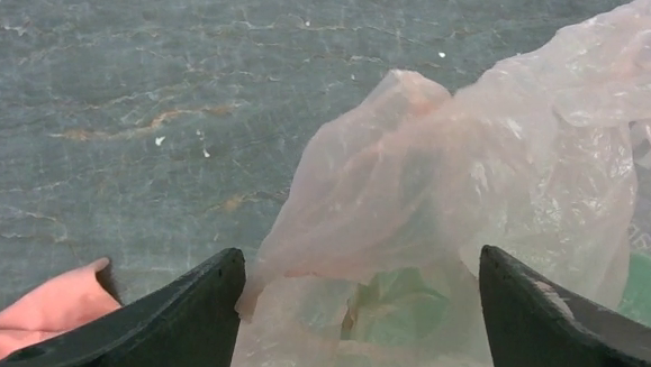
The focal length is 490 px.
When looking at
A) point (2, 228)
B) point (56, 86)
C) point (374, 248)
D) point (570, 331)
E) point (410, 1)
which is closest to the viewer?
point (570, 331)

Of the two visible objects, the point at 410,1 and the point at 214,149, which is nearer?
the point at 214,149

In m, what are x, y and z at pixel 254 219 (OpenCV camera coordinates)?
(-0.070, 0.036, 0.492)

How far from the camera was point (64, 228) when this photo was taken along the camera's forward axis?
1.549 ft

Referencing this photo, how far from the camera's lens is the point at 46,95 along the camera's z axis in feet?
1.644

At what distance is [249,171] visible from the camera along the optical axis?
504mm

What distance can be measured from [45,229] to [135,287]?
9.9 cm

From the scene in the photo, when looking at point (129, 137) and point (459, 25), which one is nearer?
point (129, 137)

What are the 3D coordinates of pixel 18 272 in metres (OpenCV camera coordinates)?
(-0.277, 0.081, 0.458)

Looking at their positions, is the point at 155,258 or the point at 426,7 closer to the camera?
the point at 155,258

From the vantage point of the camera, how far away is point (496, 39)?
575 mm

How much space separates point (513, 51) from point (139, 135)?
17.01 inches

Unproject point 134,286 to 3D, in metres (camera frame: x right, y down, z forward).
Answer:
(-0.177, 0.097, 0.465)

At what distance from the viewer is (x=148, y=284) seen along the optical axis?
1.532 feet

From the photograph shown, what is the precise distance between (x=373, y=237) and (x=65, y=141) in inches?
17.63

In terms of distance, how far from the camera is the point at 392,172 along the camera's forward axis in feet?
0.444

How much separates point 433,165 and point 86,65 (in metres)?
0.478

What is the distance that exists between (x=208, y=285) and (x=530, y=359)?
75 millimetres

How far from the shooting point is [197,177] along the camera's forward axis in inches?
19.55

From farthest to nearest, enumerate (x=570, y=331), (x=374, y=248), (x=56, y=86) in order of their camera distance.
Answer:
(x=56, y=86)
(x=374, y=248)
(x=570, y=331)

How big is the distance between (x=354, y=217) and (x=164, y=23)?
0.472 metres

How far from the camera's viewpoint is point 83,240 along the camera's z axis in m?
0.471

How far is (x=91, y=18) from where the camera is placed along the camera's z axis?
1.727 feet
